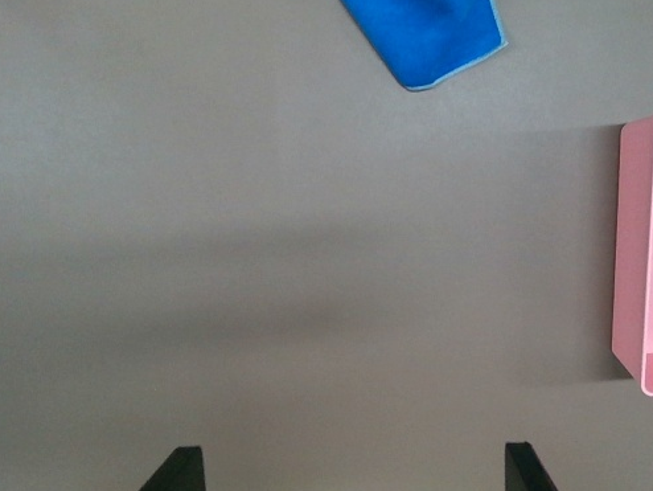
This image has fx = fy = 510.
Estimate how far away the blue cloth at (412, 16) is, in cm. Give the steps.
Physical span ≈ 15.9 cm
Edges: (357, 21), (494, 10)
Span in the image = √((494 − 357)² + (21 − 10)²) = 137 px
Depth = focal length × physical span ÷ span in the image = 510 × 15.9 ÷ 137 = 59.2 cm
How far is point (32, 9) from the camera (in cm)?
58.8
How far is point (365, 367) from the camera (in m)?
0.69
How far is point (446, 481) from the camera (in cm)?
72.4
